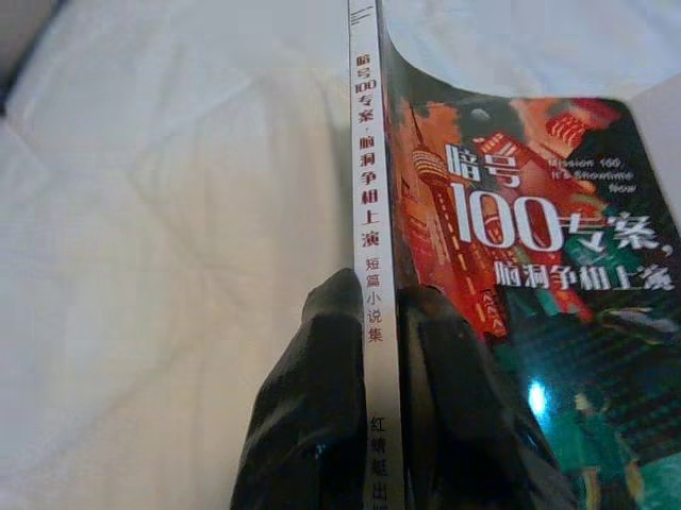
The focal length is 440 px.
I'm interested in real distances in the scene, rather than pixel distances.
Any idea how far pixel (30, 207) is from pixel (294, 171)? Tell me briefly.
About 4.4 in apart.
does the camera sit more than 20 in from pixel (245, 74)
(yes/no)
No.
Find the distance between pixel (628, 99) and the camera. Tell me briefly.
Looks like 7.8 in.
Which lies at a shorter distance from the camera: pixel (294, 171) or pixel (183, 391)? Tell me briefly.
The nearer one is pixel (183, 391).
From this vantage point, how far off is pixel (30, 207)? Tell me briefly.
I'd estimate 7.1 in.
